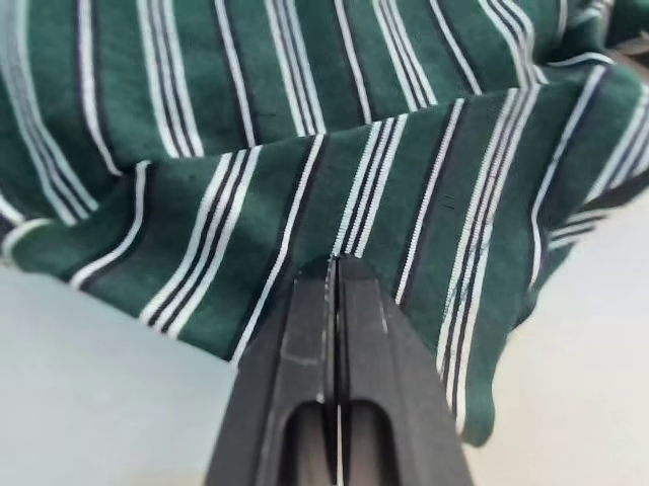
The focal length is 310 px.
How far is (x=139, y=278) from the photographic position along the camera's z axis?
8.8 cm

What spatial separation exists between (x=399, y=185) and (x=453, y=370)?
0.213 feet

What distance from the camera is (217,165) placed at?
92 mm

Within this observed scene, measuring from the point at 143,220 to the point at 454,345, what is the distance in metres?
0.105

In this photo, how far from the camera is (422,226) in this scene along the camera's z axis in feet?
0.343

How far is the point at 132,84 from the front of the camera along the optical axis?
89 millimetres

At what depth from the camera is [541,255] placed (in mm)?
112

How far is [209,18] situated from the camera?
98mm

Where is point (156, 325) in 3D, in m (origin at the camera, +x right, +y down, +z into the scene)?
(-0.048, 0.019, 0.087)

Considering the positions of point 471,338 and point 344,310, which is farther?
point 471,338

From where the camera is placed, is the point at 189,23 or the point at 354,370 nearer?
the point at 354,370

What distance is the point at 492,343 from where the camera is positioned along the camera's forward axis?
10.7 centimetres

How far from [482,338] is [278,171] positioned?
0.292ft

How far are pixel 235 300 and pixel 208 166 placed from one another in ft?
0.134

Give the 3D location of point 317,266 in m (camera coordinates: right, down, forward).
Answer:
(-0.002, 0.002, 0.080)

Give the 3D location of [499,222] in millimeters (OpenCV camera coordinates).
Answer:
(61, -13, 109)

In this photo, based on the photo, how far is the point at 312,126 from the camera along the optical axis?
105 millimetres

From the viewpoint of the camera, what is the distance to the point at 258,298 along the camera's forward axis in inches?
3.79

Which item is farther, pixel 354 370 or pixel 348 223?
pixel 348 223

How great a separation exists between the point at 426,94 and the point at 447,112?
0.040 feet

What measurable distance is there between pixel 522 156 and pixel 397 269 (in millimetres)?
60
